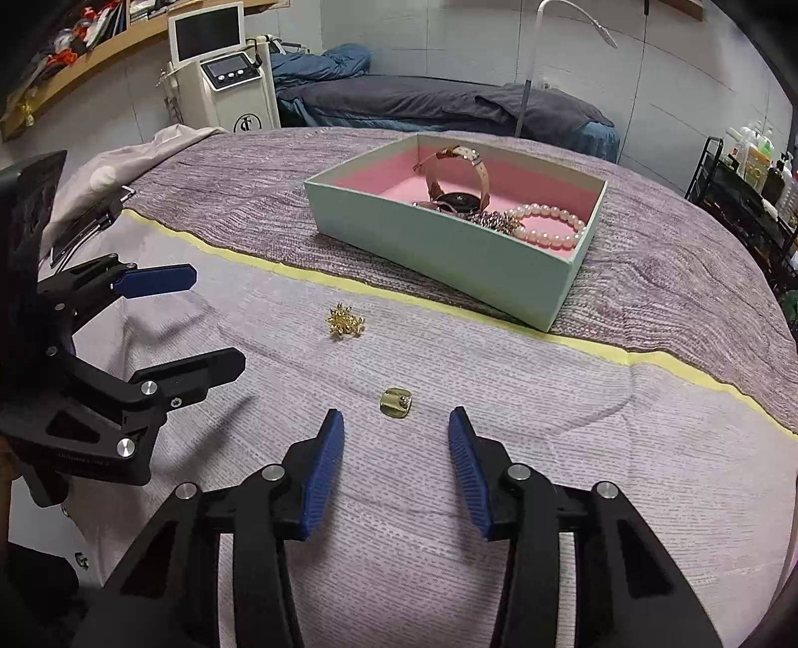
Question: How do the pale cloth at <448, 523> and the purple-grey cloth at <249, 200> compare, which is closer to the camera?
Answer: The pale cloth.

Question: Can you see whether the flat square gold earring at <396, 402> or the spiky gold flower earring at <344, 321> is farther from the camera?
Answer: The spiky gold flower earring, by depth.

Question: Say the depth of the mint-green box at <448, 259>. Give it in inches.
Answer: 6.6 in from the camera.

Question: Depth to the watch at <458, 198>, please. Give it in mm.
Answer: The watch at <458, 198> sits about 240 mm away.

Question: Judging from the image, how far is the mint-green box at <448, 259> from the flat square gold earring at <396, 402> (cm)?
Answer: It comes to 8.5 cm.

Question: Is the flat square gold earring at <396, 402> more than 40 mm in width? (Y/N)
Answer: N.

